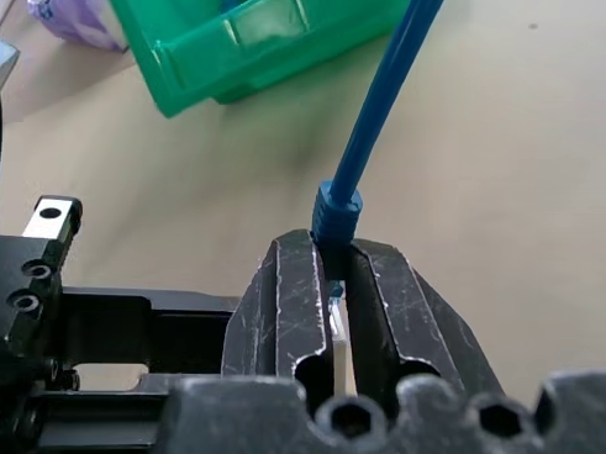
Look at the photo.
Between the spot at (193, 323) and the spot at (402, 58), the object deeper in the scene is the spot at (193, 323).
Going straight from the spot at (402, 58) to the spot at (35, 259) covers 9 cm.
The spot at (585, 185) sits 14 cm from the camera.
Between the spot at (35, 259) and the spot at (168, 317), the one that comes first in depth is the spot at (35, 259).
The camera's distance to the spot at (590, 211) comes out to 13 cm.
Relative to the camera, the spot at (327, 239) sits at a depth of 10 cm.
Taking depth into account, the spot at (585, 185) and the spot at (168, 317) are 12 cm apart.
